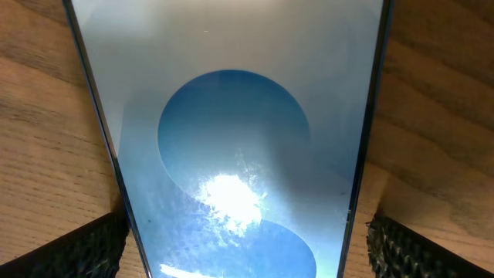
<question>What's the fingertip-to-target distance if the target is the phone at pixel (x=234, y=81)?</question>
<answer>Approx. 2.2 inches.</answer>
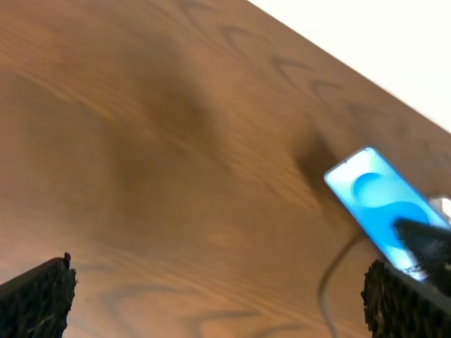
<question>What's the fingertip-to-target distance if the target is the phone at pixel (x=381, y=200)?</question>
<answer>Approx. 12.6 inches.</answer>
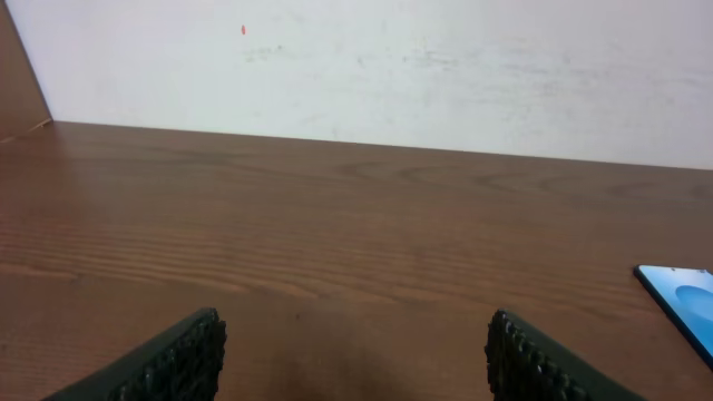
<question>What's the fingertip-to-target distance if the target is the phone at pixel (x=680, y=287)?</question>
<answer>Approx. 15.8 inches.</answer>
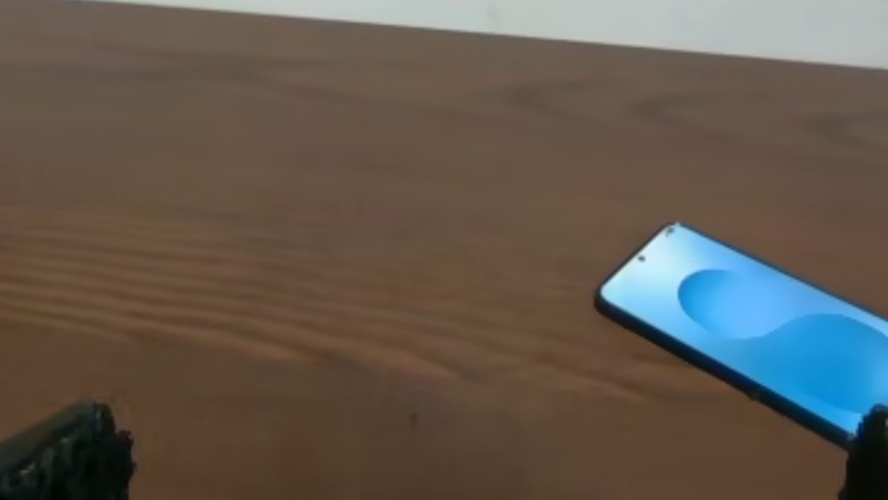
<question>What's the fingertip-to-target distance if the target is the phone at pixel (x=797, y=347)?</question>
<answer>Approx. 10.8 inches.</answer>
